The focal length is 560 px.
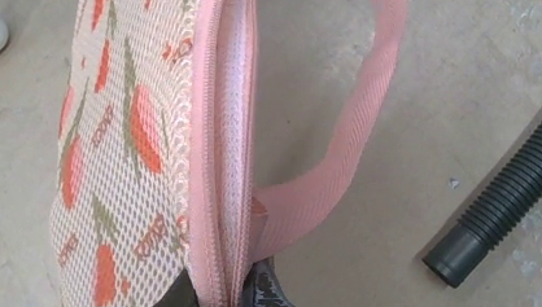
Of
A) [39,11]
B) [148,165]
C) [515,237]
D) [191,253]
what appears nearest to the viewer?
[191,253]

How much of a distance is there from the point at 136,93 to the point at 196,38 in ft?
0.133

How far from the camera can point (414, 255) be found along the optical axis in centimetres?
31.3

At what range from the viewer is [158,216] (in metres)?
0.150

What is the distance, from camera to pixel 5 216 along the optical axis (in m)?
0.399

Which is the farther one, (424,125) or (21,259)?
(21,259)

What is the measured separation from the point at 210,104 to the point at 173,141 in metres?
0.016

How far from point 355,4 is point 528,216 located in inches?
6.61

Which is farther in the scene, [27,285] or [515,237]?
[27,285]

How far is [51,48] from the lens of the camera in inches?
16.86

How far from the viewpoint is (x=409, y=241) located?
316mm

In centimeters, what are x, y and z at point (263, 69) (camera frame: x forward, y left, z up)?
(37.1, 0.5, 5.6)

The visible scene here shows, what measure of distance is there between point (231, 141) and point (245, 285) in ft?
0.109

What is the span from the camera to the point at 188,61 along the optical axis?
0.454 feet

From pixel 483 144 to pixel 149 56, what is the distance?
0.221 m

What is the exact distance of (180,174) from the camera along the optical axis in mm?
133

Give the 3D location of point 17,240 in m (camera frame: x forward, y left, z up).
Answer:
(0.391, 0.181, -0.062)

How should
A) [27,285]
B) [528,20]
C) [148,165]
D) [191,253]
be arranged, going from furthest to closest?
[27,285] > [528,20] > [148,165] > [191,253]

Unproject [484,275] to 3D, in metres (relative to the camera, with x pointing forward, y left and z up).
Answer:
(0.300, -0.115, -0.066)

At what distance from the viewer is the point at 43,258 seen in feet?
1.250

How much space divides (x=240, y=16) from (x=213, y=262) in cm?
6.2

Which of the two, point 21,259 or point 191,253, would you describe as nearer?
point 191,253

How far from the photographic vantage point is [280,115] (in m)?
0.359
